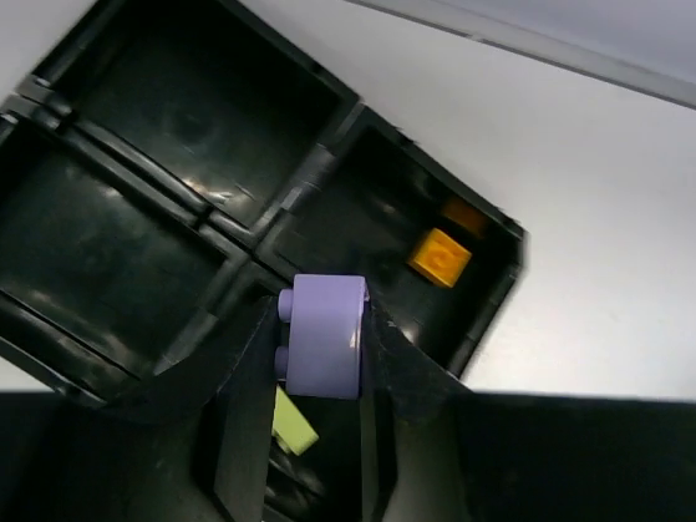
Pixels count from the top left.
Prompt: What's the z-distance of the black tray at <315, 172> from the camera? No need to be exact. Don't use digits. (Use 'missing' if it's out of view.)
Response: Eleven inches.

